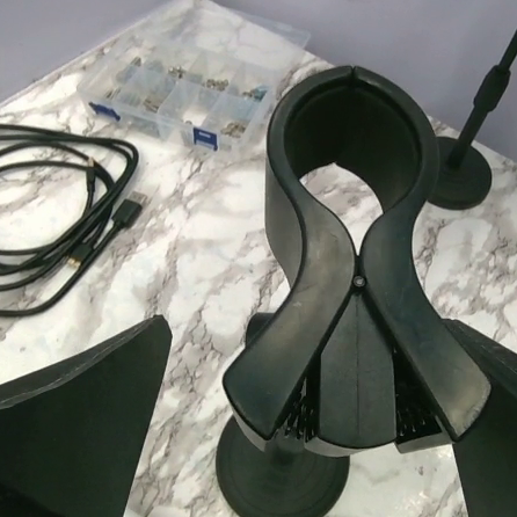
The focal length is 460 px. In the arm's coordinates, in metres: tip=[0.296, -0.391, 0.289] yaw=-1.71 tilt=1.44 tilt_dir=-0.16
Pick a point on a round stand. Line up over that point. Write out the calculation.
Round stand: pixel (282, 488)
Going straight down, the gripper lands at: (303, 331)
Gap right in the picture ≈ 0.010 m, ignoring height (the point only appears left of the landing spot because of the viewpoint)
Gap up in the picture ≈ -0.016 m
Picture right, in the arm's axes = (cos(yaw), sin(yaw)) = (cos(-1.71), sin(-1.71)) = (-0.139, -0.990)
Picture up, in the arm's axes = (-sin(yaw), cos(yaw)) = (0.990, -0.139)
Move = gap right * picture right + gap up * picture up = 0.010 * (-0.139, -0.990) + (-0.016) * (0.990, -0.139) = (-0.017, -0.008) m
Target = tip + move = (0.296, -0.391) + (-0.017, -0.008) = (0.279, -0.399) m
Length of the move = sqrt((-0.017)^2 + (-0.008)^2) = 0.019 m
Lined up already (within 0.02 m)? 0.019 < 0.02, so yes
